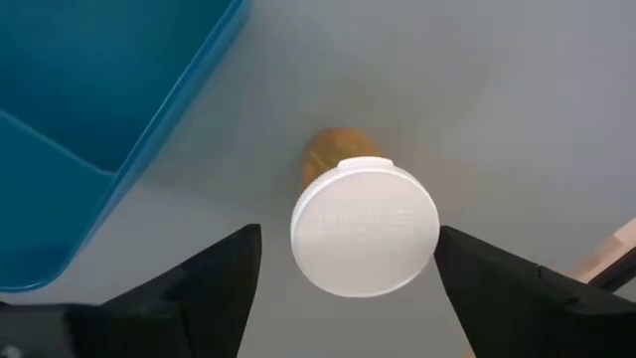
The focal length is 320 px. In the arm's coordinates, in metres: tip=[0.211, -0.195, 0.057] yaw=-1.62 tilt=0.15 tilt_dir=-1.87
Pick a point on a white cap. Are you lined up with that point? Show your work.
White cap: at (366, 224)
Going straight down, the gripper lands at: (350, 238)
Error right in the picture ≈ 0.000 m
Error up in the picture ≈ 0.014 m
Picture right, in the arm's axes = (cos(yaw), sin(yaw)) = (cos(-1.62), sin(-1.62)) = (-0.049, -0.999)
Picture up, in the arm's axes = (-sin(yaw), cos(yaw)) = (0.999, -0.049)
Move = error right · picture right + error up · picture up = 0.000 · (-0.049, -0.999) + 0.014 · (0.999, -0.049) = (0.014, -0.001) m
New position = tip + move = (0.211, -0.195) + (0.014, -0.001) = (0.225, -0.196) m
Length of the move = √(0.014² + (-0.001)²) = 0.014 m
Lined up (within 0.02 m)? 0.014 < 0.02, so yes
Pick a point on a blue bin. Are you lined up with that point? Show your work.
Blue bin: at (90, 129)
Going straight down, the gripper lands at: (350, 238)
Error right in the picture ≈ -0.105 m
Error up in the picture ≈ 0.028 m
Picture right, in the arm's axes = (cos(yaw), sin(yaw)) = (cos(-1.62), sin(-1.62)) = (-0.049, -0.999)
Picture up, in the arm's axes = (-sin(yaw), cos(yaw)) = (0.999, -0.049)
Move = error right · picture right + error up · picture up = -0.105 · (-0.049, -0.999) + 0.028 · (0.999, -0.049) = (0.033, 0.104) m
New position = tip + move = (0.211, -0.195) + (0.033, 0.104) = (0.244, -0.091) m
Length of the move = √(0.033² + 0.104²) = 0.109 m
Lined up (within 0.02 m)? 0.109 ≥ 0.02, so no
